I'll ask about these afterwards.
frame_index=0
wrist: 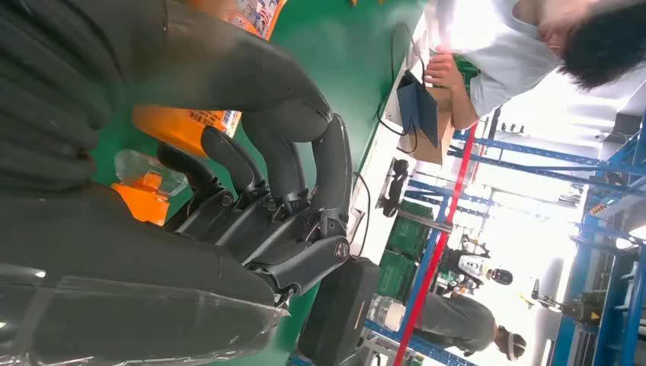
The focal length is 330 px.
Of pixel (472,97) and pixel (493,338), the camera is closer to pixel (472,97).
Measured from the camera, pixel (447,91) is 1.099 metres away.
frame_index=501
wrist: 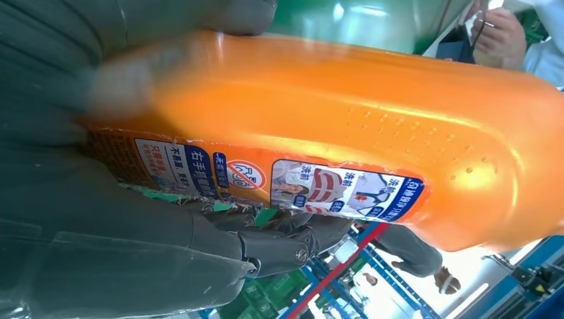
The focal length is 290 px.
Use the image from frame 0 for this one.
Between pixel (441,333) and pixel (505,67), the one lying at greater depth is pixel (441,333).
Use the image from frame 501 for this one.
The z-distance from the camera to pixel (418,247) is 2.473 metres.
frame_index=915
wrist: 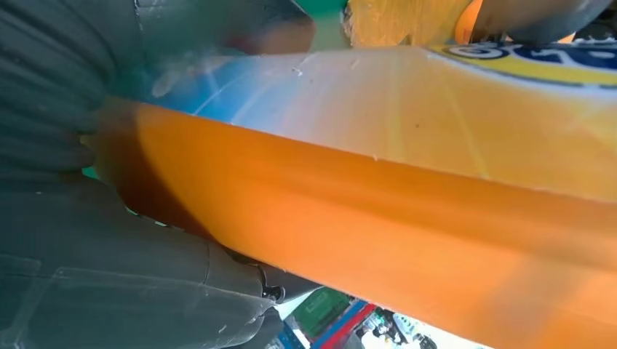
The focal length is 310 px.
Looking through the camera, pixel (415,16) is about 0.452 metres away.
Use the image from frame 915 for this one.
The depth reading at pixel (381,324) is 3.636 metres.
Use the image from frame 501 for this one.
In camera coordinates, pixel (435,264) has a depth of 2.447 metres.
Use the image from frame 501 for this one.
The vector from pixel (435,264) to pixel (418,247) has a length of 0.201 metres.
